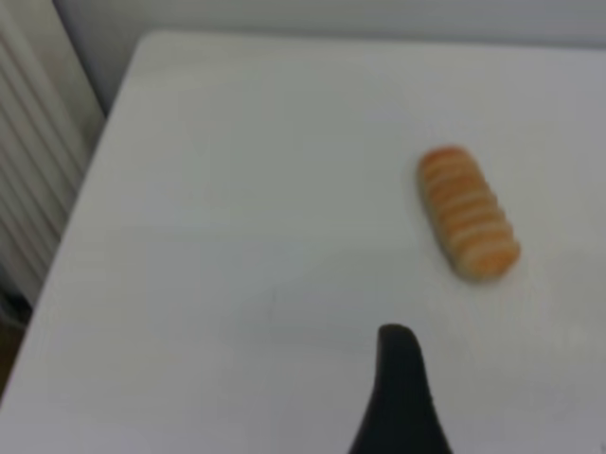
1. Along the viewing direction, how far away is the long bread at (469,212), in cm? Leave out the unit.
53.3
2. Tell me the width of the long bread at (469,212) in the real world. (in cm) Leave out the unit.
6.5
